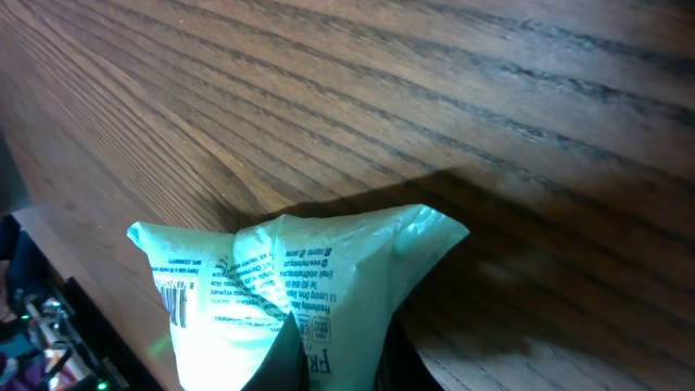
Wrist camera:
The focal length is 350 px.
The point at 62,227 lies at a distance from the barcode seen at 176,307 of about 0.32 m.
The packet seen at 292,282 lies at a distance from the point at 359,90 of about 0.05 m.
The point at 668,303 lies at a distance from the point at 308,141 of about 0.08 m.
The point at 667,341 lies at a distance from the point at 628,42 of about 0.05 m.
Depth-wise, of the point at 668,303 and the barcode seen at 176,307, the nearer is the point at 668,303.
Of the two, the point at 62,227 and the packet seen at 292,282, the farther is the point at 62,227.
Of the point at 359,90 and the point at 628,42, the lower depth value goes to the point at 628,42.
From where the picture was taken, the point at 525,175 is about 0.07 m away.
